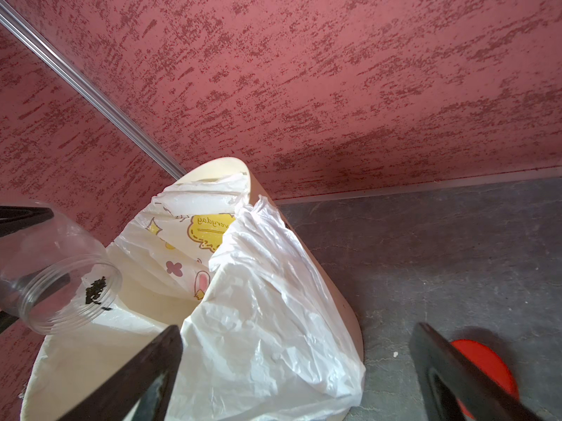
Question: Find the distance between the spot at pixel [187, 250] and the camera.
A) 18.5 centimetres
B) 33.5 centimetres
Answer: B

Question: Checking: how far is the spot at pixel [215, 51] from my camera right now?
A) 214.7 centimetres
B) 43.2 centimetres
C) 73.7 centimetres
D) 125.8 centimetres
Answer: B

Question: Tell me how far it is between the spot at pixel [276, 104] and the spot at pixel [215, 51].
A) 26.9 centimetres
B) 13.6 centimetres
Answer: B

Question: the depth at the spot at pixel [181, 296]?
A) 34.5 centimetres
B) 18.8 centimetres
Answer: A

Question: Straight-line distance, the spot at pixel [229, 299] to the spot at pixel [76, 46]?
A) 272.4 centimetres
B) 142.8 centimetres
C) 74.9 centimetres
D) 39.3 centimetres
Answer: C

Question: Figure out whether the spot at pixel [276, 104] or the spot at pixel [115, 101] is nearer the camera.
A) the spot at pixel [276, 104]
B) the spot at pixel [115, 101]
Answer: A

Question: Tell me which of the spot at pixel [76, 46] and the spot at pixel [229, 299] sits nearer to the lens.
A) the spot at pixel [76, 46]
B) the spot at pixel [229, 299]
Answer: B

